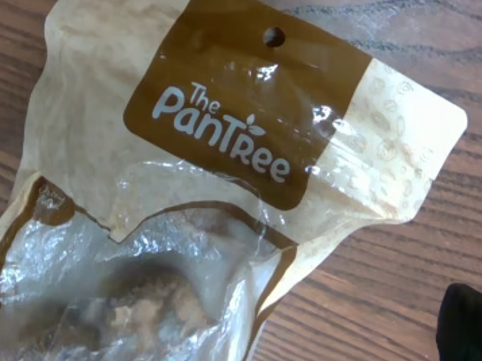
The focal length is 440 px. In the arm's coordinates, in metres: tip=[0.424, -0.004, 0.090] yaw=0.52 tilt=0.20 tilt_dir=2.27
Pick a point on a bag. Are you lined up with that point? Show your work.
Bag: pixel (231, 139)
Going straight down, the gripper lands at: (208, 197)
Gap right in the image ~ 0.009 m
Gap up in the image ~ 0.021 m
Image right, in the arm's axes = (cos(yaw), sin(yaw)) = (cos(0.52), sin(0.52)) = (0.868, 0.497)
Image up, in the arm's axes = (-sin(yaw), cos(yaw)) = (-0.497, 0.868)
Move = gap right * image right + gap up * image up = 0.009 * (0.868, 0.497) + 0.021 * (-0.497, 0.868) = (-0.003, 0.023) m
New position = tip + move = (0.424, -0.004) + (-0.003, 0.023) = (0.421, 0.019) m
Distance to move = sqrt((-0.003)**2 + 0.023**2) = 0.023 m
Lined up (within 0.02 m)? 0.023 >= 0.02, so no
